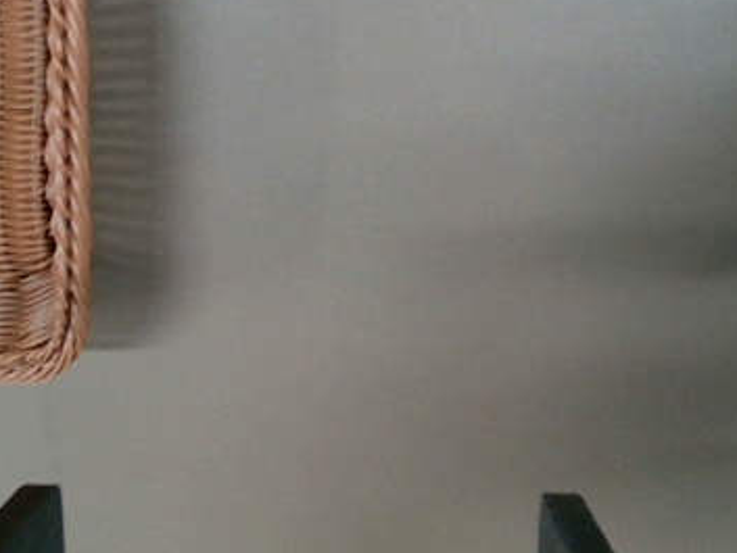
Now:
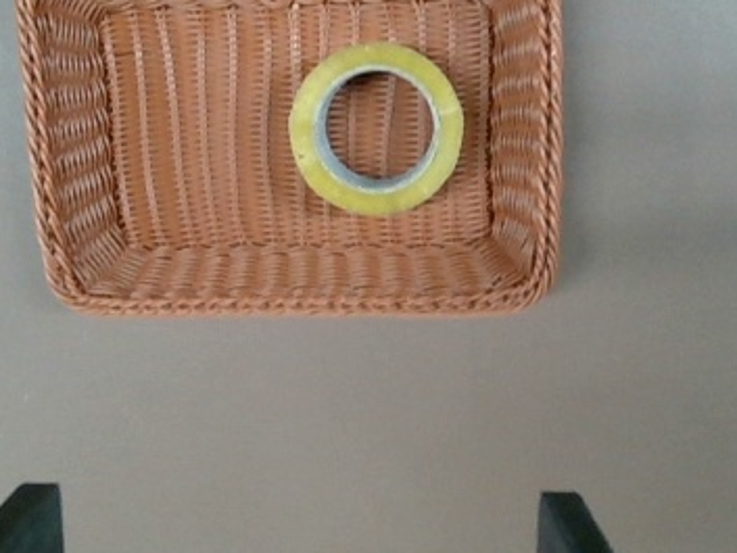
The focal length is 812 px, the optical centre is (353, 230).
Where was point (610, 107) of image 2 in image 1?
[214, 115]
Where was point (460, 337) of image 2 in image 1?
[25, 391]
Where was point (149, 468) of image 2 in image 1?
out of view
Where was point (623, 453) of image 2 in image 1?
[233, 547]
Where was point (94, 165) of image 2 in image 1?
out of view
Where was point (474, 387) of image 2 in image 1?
[46, 453]
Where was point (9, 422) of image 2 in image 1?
out of view
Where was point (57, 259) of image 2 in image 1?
out of view
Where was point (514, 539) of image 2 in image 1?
out of view
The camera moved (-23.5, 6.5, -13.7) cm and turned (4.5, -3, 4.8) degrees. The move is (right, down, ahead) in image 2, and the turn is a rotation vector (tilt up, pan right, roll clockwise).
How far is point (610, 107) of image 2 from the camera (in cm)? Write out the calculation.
Same point in image 1: (214, 115)
Lens distortion: small
Without the rotation = (214, 115) rotated by (-4.5, 3, -4.8) degrees = (252, 190)
Disparity in x = 252 - 610 = -358 px
Pixels from centre = 252 - 353 = -101 px
Depth = (focal length · move right - pixels from centre · move ahead) / disparity = (812 · (-23.5) - (-101) · (-13.7)) / (-358) = (-19082 - 1383.7) / (-358) = -20465.7 / (-358) = 57.2 cm
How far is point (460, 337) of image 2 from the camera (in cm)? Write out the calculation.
Same point in image 1: (25, 391)
Lens distortion: small
Without the rotation = (25, 391) rotated by (-4.5, 3, -4.8) degrees = (85, 480)
Disparity in x = 85 - 460 = -375 px
Pixels from centre = 85 - 353 = -268 px
Depth = (focal length · move right - pixels from centre · move ahead) / disparity = (812 · (-23.5) - (-268) · (-13.7)) / (-375) = (-19082 - 3671.6) / (-375) = -22753.6 / (-375) = 60.7 cm
